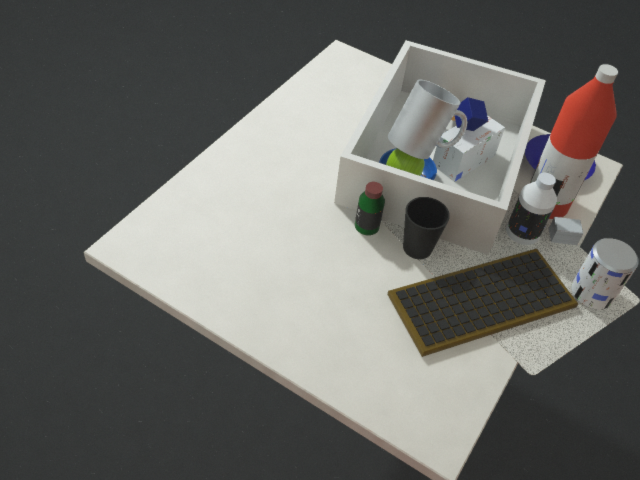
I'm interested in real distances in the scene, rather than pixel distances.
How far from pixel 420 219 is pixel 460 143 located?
195mm

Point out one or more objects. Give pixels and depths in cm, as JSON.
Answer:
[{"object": "bottle", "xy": [532, 210], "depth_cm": 122.1}]

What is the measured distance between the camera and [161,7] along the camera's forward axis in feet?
10.830

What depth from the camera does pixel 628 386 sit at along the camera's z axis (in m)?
2.145

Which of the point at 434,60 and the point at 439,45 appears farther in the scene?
the point at 439,45

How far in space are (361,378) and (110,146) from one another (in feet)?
6.193

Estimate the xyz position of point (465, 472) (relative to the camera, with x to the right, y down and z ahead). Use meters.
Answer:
(0.402, 0.642, 1.926)

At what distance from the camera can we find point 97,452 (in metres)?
1.883

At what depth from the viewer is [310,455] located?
6.311ft

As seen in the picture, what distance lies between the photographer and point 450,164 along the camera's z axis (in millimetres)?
1361

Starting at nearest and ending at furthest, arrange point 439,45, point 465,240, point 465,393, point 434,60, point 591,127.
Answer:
point 465,393 → point 591,127 → point 465,240 → point 434,60 → point 439,45

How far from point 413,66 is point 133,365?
1.198 meters

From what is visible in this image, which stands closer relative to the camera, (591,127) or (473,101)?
(591,127)

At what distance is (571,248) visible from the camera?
1.289 metres

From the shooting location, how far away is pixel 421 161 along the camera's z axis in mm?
1290

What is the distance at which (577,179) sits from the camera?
1.257 m

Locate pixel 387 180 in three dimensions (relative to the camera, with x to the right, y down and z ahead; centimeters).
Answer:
(11.9, -10.5, 122.6)

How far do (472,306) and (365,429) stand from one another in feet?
0.938
